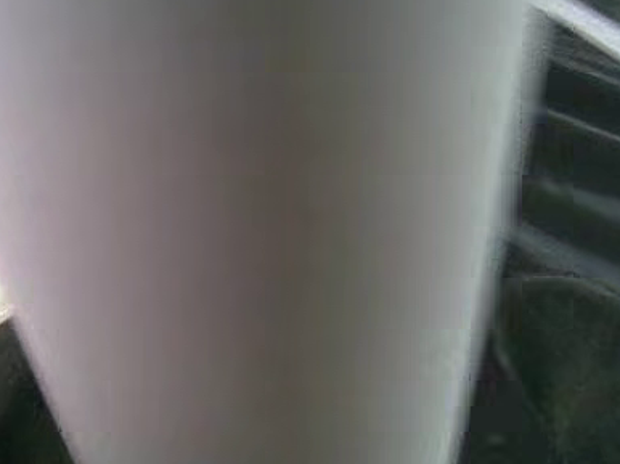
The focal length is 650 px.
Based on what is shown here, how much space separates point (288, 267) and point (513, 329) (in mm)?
45

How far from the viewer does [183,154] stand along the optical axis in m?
0.048

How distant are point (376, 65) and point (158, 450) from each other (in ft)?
0.126

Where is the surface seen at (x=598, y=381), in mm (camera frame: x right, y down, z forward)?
(32, 17, 75)

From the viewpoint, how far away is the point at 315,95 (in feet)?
0.159

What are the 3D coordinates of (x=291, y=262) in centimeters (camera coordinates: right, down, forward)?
(-0.2, 0.3, 5.4)

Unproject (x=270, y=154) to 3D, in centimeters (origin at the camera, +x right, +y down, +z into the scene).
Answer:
(-0.3, -0.6, 4.9)

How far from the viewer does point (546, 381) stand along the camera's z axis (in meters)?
0.082

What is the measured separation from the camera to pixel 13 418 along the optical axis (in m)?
0.062

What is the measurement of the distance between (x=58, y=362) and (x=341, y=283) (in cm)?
2.8

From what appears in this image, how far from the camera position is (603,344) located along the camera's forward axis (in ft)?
0.243

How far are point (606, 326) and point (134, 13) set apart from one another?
60mm

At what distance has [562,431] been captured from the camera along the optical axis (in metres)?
0.080

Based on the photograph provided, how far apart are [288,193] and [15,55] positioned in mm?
24

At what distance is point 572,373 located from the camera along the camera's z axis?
0.258 ft

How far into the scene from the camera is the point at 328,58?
1.88 inches

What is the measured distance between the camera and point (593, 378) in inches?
2.98
